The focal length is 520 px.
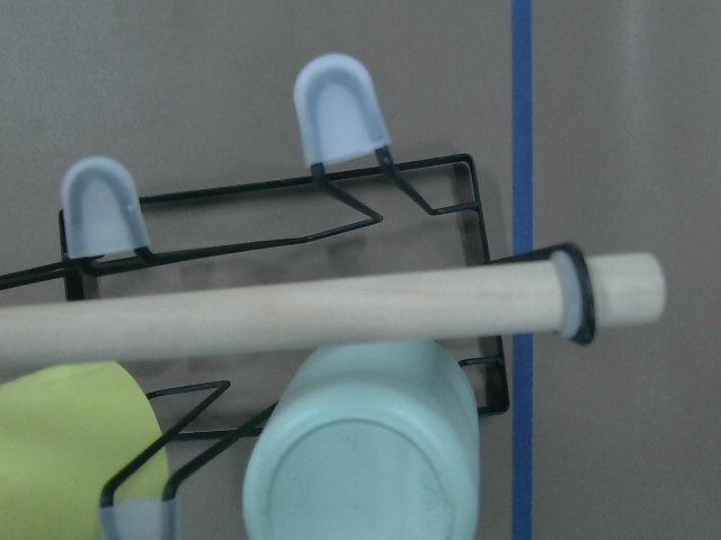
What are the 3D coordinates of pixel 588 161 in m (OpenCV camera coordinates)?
(0.118, -0.057, 0.270)

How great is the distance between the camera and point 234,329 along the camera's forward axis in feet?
0.352

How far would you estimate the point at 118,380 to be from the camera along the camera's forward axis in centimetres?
19.5

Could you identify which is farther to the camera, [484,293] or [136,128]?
[136,128]

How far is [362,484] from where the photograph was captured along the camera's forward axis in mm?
125

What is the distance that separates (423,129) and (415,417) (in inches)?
7.58

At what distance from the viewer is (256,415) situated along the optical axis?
0.935ft

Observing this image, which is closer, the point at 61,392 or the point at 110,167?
the point at 110,167

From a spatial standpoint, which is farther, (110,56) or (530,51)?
(110,56)

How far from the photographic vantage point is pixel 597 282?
99 millimetres

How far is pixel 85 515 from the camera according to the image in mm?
168

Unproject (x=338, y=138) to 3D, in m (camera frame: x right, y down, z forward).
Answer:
(-0.005, -0.032, 0.126)

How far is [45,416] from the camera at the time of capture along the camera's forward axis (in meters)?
0.173

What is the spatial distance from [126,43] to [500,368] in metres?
0.280

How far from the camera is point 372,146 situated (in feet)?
0.410

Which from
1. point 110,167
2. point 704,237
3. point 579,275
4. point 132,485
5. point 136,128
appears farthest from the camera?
point 136,128

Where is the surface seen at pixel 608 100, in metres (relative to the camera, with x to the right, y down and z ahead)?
(0.128, -0.089, 0.269)

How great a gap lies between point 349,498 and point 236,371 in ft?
0.587

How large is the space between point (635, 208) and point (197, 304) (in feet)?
0.783

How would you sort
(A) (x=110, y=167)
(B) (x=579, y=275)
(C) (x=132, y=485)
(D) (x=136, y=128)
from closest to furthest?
(B) (x=579, y=275)
(A) (x=110, y=167)
(C) (x=132, y=485)
(D) (x=136, y=128)

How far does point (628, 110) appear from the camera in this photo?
10.54 inches

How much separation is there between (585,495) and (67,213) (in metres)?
0.269

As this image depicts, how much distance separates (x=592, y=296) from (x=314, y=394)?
0.231 feet
